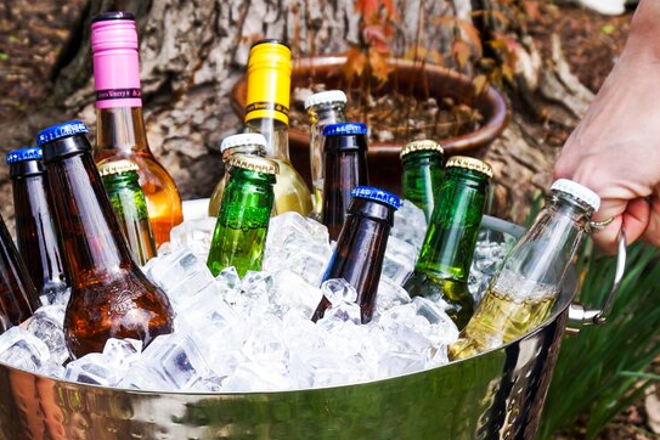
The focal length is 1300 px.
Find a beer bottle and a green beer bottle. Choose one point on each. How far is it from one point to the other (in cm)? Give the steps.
Beer bottle: pixel (95, 250), depth ≈ 82.5 cm
Green beer bottle: pixel (452, 238), depth ≈ 87.5 cm
Gap across the image ≈ 23.4 cm
Depth gap = 87.5 − 82.5 = 5.0 cm
Distance = √(gap across the image² + depth gap²) = √(23.4² + 5.0²) = 23.9 cm
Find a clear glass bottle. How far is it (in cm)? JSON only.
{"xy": [129, 118], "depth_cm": 92.8}
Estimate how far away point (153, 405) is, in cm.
70.6
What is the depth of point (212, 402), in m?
0.701
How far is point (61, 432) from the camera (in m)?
0.737
